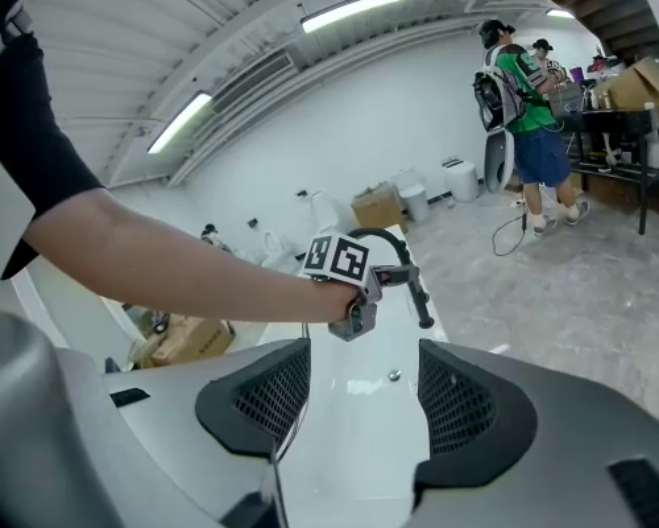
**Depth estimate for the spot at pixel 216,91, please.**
5.8 ft.

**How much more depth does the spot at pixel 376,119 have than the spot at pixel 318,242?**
7.2 ft.

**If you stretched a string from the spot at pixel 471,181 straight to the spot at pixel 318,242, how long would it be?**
9.4 ft.

